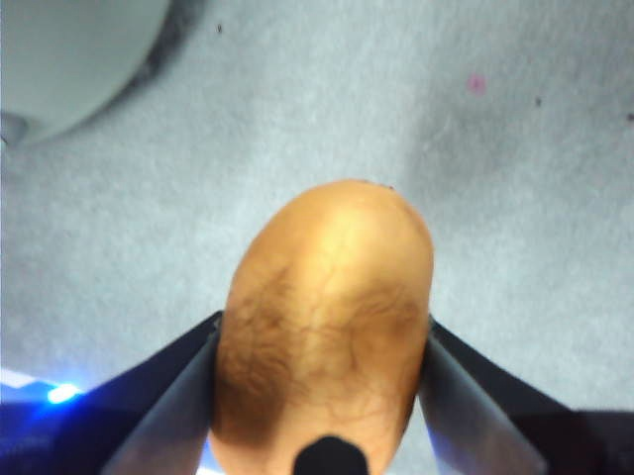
the point at x=400, y=340 distance from the potato located at x=326, y=328 ... 1.8 cm
the point at x=32, y=332 distance from the point at x=534, y=322 ... 34.0 cm
the point at x=479, y=397 distance from the point at x=106, y=197 ... 28.3 cm
